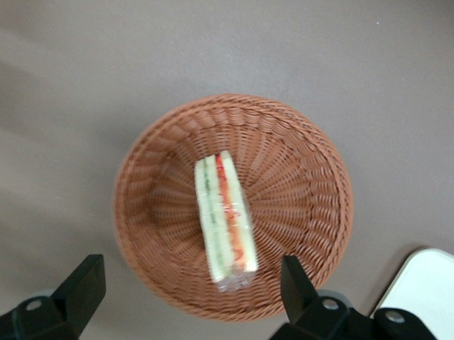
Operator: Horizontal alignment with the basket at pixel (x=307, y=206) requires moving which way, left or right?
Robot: right
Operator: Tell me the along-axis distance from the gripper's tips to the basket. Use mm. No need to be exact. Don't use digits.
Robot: two hundred thirty-six millimetres
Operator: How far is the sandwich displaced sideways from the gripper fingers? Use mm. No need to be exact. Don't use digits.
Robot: twenty-three millimetres to the right
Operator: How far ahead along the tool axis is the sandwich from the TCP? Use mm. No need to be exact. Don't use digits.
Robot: one hundred fifty-four millimetres
